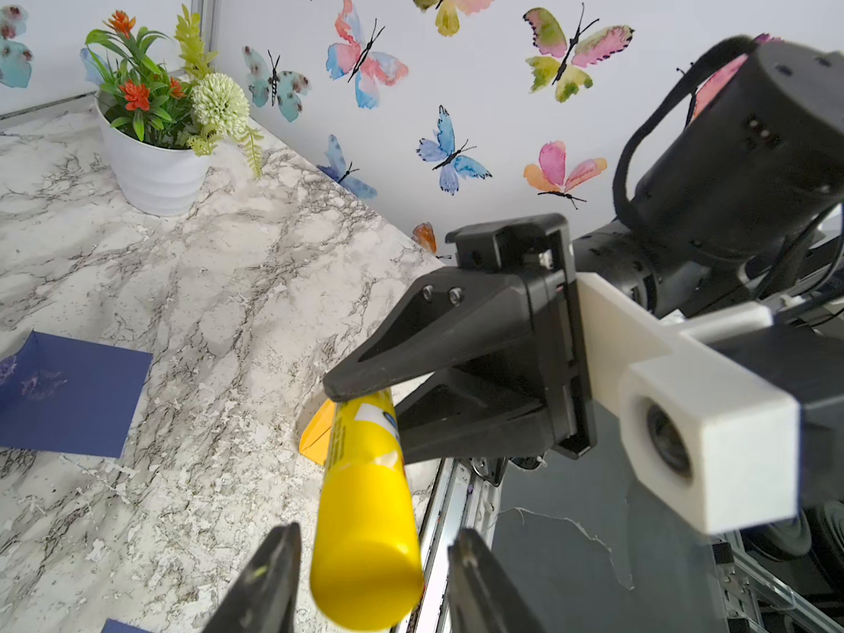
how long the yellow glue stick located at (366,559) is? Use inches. approximately 2.6 inches
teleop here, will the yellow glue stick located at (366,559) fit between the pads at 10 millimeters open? no
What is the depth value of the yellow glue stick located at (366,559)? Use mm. approximately 84 millimeters
